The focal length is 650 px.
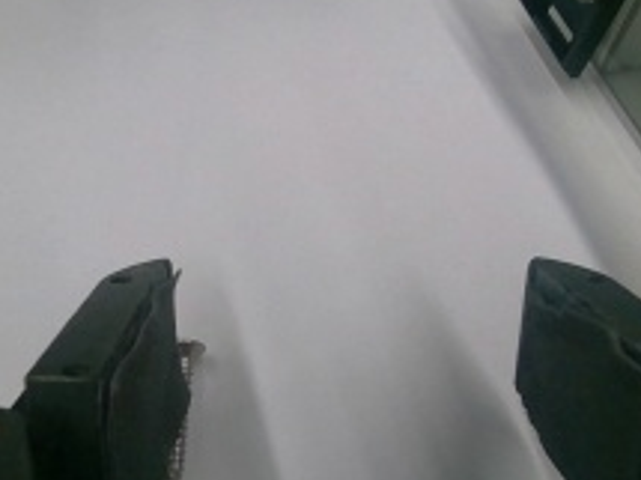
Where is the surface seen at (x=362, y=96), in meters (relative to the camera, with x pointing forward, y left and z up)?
(0.153, -0.010, 0.033)

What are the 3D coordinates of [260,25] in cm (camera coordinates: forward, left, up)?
(16.5, 1.5, 5.4)

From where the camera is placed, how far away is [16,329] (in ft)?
0.39

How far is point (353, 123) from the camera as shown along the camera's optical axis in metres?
0.15

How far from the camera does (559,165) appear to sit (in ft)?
0.47

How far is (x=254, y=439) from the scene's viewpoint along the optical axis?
10.8 cm

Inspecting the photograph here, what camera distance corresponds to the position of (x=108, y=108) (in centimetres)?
14.9

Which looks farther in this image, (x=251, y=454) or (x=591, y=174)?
(x=591, y=174)

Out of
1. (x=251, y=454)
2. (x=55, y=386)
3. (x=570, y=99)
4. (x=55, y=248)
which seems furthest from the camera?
(x=570, y=99)

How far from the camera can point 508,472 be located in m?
0.11

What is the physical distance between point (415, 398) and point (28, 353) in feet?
0.23

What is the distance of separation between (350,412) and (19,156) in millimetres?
91

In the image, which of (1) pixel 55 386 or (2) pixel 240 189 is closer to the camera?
(1) pixel 55 386

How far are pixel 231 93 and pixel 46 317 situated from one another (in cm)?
6.6

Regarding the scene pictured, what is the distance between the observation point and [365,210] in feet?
0.44

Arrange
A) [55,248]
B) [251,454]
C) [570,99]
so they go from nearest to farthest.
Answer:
[251,454]
[55,248]
[570,99]

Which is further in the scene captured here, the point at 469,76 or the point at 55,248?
the point at 469,76

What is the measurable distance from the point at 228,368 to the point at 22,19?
112 mm

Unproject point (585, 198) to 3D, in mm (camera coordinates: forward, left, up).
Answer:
(138, -55, 9)

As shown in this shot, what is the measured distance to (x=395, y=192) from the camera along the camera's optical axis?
0.14 m

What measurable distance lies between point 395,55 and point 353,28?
1.4cm

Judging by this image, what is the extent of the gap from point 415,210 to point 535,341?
2.04 inches

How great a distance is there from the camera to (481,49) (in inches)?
6.39
